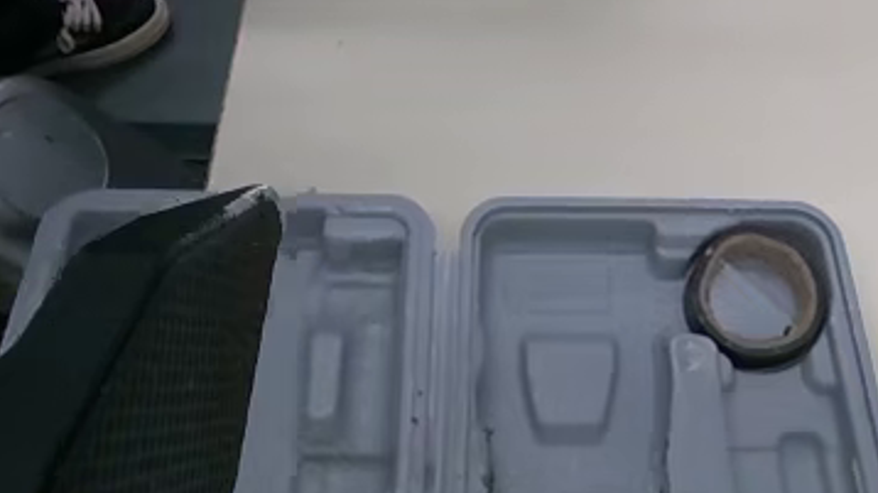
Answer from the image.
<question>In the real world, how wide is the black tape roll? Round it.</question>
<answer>2 inches.</answer>
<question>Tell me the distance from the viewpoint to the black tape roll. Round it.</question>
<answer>12 inches.</answer>
